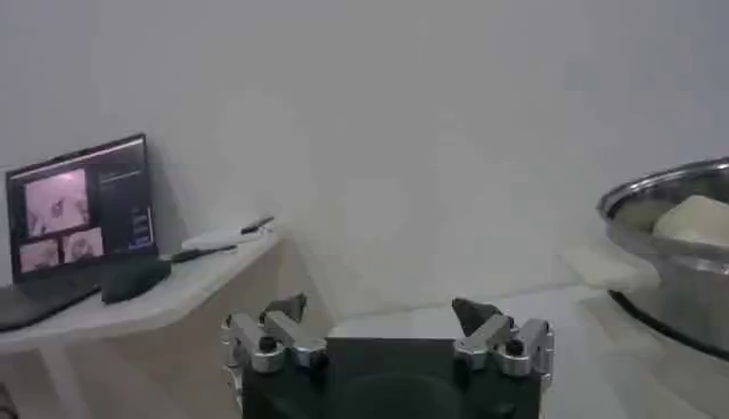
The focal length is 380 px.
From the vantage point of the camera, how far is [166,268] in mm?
581

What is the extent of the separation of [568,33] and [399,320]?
559 millimetres

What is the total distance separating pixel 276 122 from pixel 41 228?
56.6 cm

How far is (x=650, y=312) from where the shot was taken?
0.936 feet

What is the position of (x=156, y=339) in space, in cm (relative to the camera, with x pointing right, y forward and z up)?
(-47.7, 85.2, -28.6)

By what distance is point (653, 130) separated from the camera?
1.952 feet

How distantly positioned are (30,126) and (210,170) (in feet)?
1.451

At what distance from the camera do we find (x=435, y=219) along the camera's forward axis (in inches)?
27.05

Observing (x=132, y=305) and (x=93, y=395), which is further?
(x=93, y=395)

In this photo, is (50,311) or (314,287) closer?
(50,311)

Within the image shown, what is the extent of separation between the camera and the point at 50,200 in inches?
31.31

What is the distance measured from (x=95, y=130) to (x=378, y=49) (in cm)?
62.3

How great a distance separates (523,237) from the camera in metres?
0.662

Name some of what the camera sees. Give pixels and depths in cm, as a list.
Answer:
- open laptop (79, 215): 77.6 cm

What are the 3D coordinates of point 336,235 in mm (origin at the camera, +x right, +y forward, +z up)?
(-56, 728, -40)

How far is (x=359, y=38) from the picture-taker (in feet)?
2.164

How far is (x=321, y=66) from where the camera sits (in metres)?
0.681
